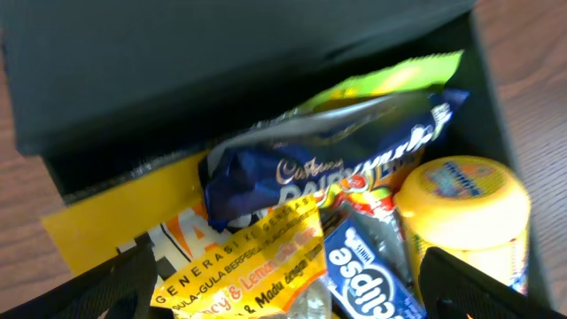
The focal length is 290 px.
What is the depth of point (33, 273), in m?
0.171
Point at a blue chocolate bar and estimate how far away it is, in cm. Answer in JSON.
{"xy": [370, 295], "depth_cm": 16.0}
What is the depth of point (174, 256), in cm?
10.9
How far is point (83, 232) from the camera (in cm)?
9.8
